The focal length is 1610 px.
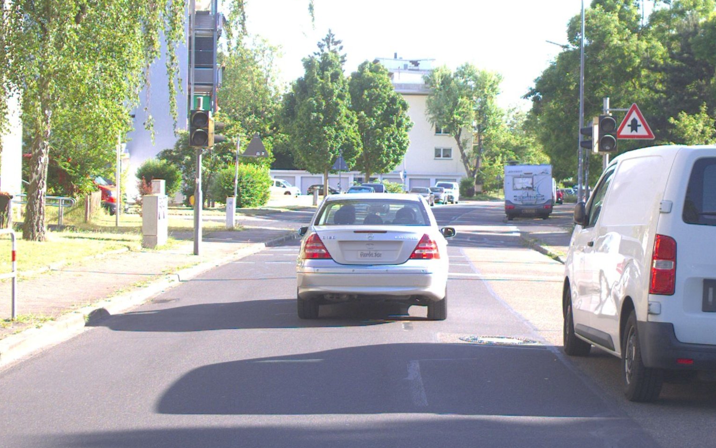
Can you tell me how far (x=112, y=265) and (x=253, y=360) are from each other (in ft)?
44.0

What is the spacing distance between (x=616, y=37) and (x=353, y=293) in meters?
58.6

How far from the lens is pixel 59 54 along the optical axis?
2965cm

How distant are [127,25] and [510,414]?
22.3m

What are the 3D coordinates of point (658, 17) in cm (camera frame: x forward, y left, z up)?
(7639, -1430, 977)

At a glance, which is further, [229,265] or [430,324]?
[229,265]

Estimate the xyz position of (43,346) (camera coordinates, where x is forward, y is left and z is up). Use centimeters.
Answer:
(1512, 294, -114)

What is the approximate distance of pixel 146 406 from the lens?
36.6 ft

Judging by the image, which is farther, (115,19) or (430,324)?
(115,19)

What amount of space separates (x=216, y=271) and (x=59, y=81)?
481 cm

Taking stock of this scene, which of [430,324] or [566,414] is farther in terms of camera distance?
[430,324]

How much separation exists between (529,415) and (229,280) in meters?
15.1

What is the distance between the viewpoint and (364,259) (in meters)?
16.9

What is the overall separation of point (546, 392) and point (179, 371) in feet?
10.2

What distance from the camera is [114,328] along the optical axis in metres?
17.6

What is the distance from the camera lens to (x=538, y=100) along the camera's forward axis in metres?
77.1

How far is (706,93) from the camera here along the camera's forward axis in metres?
68.0

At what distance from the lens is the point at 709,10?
69.7 meters

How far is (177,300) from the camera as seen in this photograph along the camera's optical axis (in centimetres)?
2181

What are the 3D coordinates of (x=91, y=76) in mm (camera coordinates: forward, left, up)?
(30252, 4996, 2744)

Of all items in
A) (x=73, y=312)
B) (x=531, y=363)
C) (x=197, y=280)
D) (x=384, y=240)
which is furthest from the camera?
(x=197, y=280)

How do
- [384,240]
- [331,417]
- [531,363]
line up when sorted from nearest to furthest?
[331,417] < [531,363] < [384,240]

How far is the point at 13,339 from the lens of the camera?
1483 centimetres
